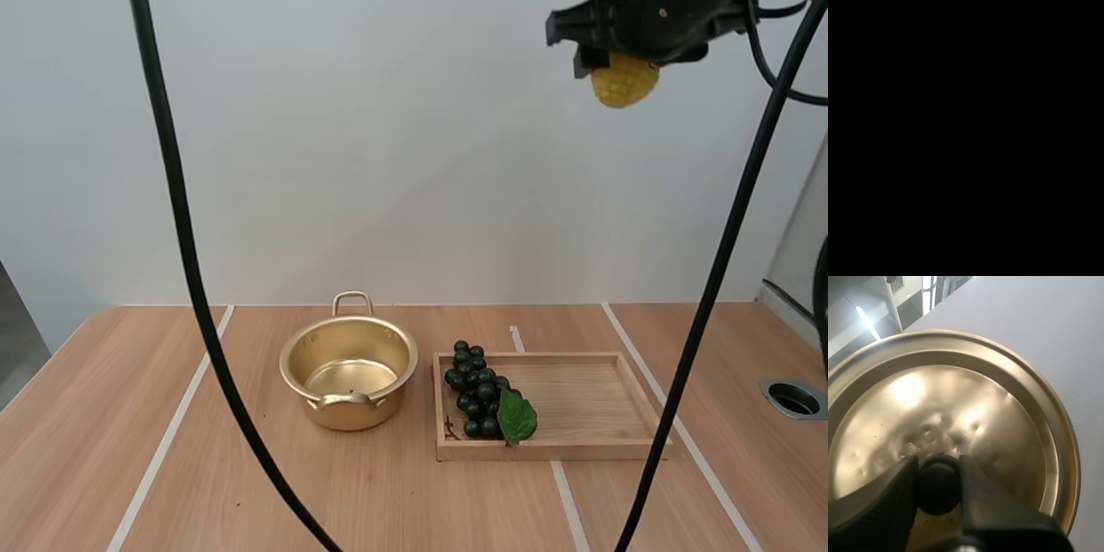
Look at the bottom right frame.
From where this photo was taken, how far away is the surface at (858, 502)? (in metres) 0.069m
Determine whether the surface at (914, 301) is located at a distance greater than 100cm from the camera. yes
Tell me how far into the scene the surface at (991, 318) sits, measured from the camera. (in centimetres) 45.6cm
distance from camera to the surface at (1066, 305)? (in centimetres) 49.1cm
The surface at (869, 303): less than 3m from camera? yes
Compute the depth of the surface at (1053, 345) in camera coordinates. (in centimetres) 48.6cm
